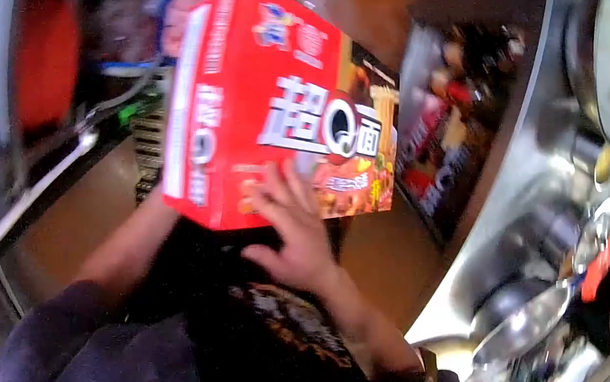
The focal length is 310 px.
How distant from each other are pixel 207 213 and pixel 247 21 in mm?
219

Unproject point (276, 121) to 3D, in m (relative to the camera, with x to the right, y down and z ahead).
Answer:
(-0.033, -0.080, 0.350)

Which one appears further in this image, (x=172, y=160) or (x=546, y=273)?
(x=546, y=273)

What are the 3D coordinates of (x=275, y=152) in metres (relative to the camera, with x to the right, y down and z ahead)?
(-0.034, -0.045, 0.354)

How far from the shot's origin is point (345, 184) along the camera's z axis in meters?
0.48

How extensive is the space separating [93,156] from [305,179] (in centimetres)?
90.0

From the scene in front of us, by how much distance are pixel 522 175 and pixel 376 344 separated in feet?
1.32

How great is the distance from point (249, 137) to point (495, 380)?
90.18 inches

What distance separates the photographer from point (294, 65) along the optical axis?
357 mm

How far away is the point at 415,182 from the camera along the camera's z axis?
981 mm

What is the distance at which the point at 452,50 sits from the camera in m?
0.81

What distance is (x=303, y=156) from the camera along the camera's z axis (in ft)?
1.28

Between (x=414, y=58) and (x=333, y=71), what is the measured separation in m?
0.66

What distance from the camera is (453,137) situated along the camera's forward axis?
0.90 m

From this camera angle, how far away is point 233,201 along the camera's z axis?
0.32 meters

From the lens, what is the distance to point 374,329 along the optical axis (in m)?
0.39

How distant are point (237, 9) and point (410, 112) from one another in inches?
31.72

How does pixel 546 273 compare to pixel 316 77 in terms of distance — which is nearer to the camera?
pixel 316 77

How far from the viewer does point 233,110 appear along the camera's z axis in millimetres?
310

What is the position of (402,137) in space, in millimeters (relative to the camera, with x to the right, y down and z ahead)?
(342, -183, 1013)
